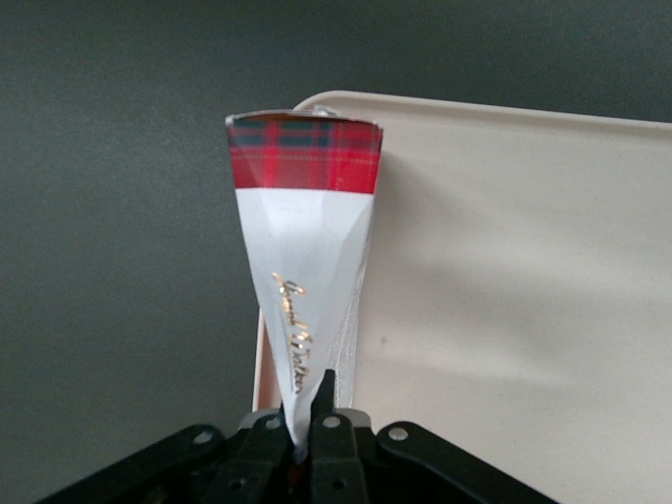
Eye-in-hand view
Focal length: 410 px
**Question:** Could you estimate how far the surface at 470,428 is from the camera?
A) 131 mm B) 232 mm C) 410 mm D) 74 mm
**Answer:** B

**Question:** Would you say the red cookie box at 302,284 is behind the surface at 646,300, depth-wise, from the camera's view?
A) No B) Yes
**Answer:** A

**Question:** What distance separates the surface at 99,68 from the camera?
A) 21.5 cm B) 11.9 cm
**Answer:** A

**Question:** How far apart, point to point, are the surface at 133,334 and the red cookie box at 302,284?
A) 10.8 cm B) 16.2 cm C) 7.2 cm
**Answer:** B

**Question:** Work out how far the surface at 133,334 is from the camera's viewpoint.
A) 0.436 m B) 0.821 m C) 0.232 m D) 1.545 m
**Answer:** C

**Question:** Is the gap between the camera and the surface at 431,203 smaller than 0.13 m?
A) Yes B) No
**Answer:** B

